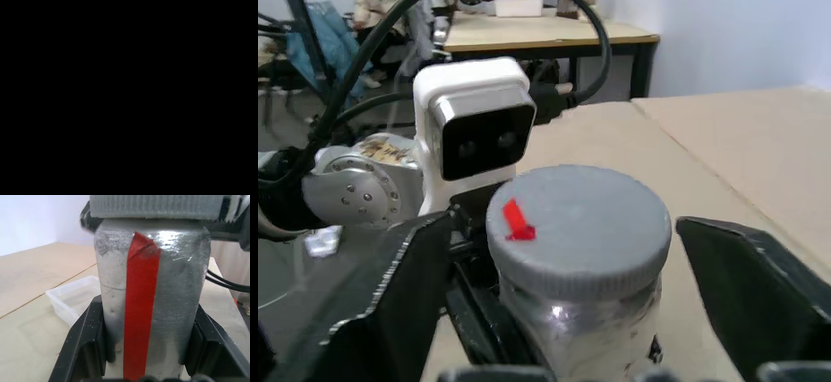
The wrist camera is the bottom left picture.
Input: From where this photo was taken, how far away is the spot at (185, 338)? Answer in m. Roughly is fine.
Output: around 0.06 m
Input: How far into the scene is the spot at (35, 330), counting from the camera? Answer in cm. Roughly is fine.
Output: around 22 cm
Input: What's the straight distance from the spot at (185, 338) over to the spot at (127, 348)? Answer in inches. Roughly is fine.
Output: around 1 in
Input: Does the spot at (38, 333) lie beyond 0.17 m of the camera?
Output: yes
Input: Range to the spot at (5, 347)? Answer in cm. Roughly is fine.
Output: around 19 cm
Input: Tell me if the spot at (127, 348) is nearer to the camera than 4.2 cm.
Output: no
